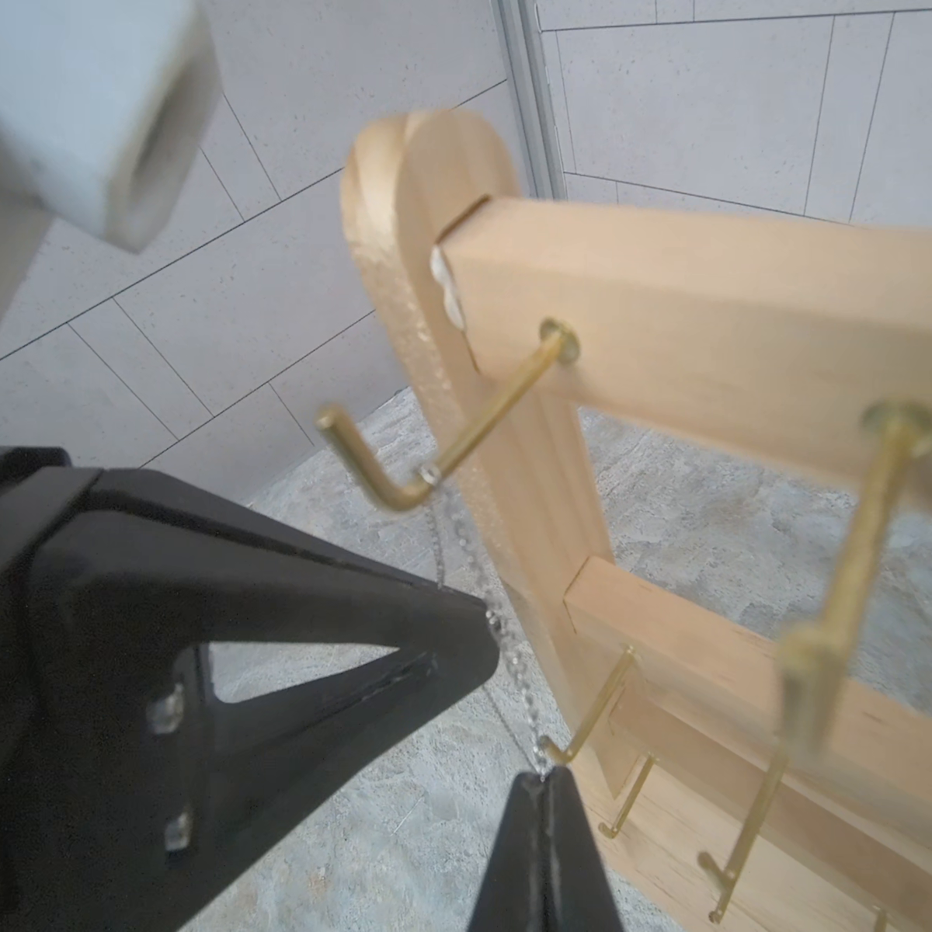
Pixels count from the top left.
(1) Robot: what's my move to the gold hook @ (559, 341) in my own frame, on all axes? No need to be exact.
Solution: Right 0.00 metres; up 0.07 metres; forward 0.01 metres
